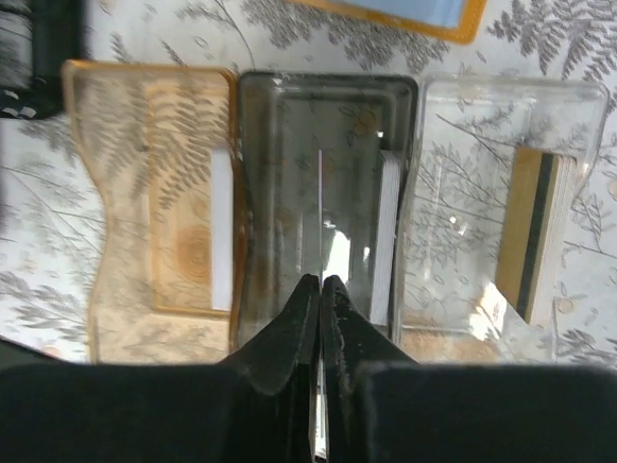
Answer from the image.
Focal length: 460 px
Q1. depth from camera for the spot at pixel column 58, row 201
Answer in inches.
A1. about 11.9 inches

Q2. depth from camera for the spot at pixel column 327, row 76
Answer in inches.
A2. about 10.3 inches

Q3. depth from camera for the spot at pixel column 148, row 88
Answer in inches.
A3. about 10.9 inches

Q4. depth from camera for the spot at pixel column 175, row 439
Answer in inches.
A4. about 1.2 inches

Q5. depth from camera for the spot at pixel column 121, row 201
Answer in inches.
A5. about 11.7 inches

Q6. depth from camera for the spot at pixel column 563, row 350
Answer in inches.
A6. about 11.5 inches

